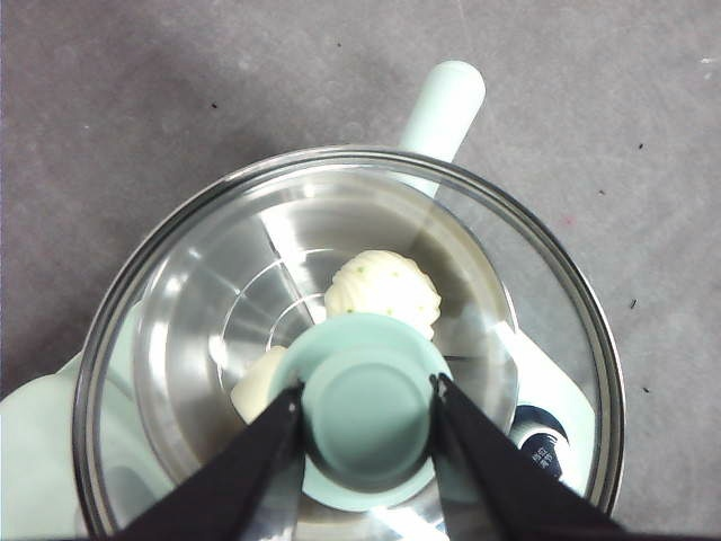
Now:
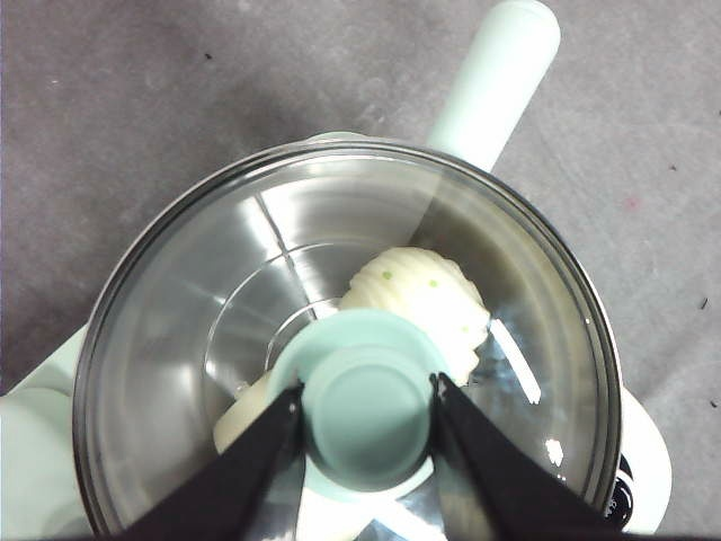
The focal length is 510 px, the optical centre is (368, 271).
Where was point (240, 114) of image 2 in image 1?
[241, 152]
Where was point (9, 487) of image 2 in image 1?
[58, 442]
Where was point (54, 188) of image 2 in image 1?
[85, 214]
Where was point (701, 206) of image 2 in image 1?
[626, 223]
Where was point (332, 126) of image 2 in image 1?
hidden
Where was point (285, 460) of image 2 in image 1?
on the gripper
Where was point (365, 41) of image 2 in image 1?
[343, 92]
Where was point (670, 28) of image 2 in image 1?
[595, 78]
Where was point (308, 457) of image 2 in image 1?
moved
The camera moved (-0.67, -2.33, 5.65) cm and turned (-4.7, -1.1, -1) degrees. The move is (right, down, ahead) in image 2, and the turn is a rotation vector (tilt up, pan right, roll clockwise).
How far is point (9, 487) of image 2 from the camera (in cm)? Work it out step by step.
Match in image 1: (58, 442)
Lens distortion: small
With the camera's turn undone = (58, 442) rotated by (4.7, 1.1, 1) degrees = (76, 390)
Disparity in y = 390 - 487 = -97 px
Pixels from centre = 390 - 271 = 119 px
Depth = (focal length * move down - pixels from centre * move ahead) / disparity = (510 * (-2.33) - 119 * 5.65) / (-97) = (-1188.3 - 672.35) / (-97) = -1860.65 / (-97) = 19.2 cm
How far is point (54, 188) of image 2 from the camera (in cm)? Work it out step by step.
Match in image 1: (85, 214)
Lens distortion: small
With the camera's turn undone = (85, 214) rotated by (4.7, 1.1, 1) degrees = (96, 167)
Disparity in x = 96 - 54 = 42 px
Pixels from centre = 96 - 368 = -272 px
Depth = (focal length * move right - pixels from centre * move ahead) / disparity = (510 * (-0.67) - (-272) * 5.65) / 42 = (-341.7 - (-1536.8)) / 42 = 1195.1 / 42 = 28.5 cm
